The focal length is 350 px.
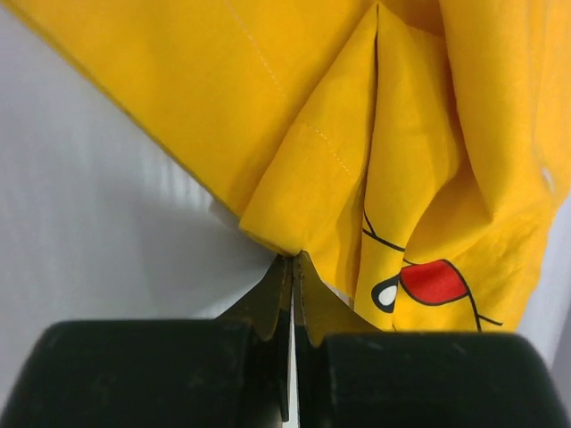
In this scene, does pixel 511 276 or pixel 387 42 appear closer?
pixel 387 42

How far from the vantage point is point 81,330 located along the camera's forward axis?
0.034m

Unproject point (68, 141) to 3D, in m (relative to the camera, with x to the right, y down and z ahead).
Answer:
(-0.057, -0.019, 0.088)

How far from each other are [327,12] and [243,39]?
0.035 m

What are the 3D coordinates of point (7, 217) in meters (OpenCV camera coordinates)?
(-0.070, 0.001, 0.085)

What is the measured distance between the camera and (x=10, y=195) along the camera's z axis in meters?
0.084

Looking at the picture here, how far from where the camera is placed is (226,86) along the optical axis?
11.0cm

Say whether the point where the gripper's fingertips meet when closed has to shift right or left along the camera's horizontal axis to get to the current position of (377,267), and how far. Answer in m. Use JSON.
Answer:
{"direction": "right", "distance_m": 0.038}

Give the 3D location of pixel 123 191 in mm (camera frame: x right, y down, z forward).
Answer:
(-48, -7, 99)

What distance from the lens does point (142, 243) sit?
4.18 inches

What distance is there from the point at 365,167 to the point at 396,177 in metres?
0.013

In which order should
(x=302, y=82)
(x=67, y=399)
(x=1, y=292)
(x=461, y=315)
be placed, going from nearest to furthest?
(x=67, y=399)
(x=1, y=292)
(x=302, y=82)
(x=461, y=315)

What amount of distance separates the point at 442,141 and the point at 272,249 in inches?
3.35

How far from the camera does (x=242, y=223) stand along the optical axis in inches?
4.82

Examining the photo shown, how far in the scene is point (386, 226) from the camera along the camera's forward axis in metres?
0.147

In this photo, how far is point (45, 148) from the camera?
86 mm

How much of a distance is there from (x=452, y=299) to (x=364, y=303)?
0.235 feet

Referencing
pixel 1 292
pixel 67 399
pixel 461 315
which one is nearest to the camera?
pixel 67 399

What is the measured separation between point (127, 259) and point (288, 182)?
0.192ft

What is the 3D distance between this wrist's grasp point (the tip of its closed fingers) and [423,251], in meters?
0.067

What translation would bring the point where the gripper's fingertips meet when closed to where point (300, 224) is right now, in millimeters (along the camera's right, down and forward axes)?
(3, -16, -18)

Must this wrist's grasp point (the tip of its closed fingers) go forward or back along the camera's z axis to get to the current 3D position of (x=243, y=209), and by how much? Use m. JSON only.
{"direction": "back", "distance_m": 0.025}

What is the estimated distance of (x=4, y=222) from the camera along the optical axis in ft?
0.279

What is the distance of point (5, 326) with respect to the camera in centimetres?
9.1

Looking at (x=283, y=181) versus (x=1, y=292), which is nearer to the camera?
(x=1, y=292)

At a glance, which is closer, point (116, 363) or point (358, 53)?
point (116, 363)

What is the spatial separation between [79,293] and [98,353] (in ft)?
0.263
